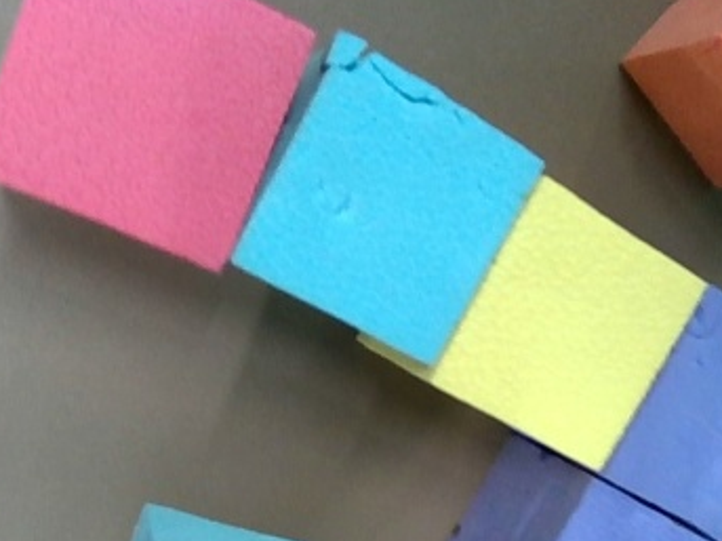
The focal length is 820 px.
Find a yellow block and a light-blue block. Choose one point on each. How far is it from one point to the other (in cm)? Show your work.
Yellow block: at (573, 323), depth ≈ 21.3 cm
Light-blue block: at (386, 209), depth ≈ 19.6 cm
Difference across the image ≈ 5.7 cm
Depth difference = 21.3 - 19.6 = 1.7 cm
Straight-line distance = √(difference across the image² + depth difference²) = √(5.7² + 1.7²) = 5.9 cm
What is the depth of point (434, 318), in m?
0.20
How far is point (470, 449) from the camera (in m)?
0.29
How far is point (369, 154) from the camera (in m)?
0.19
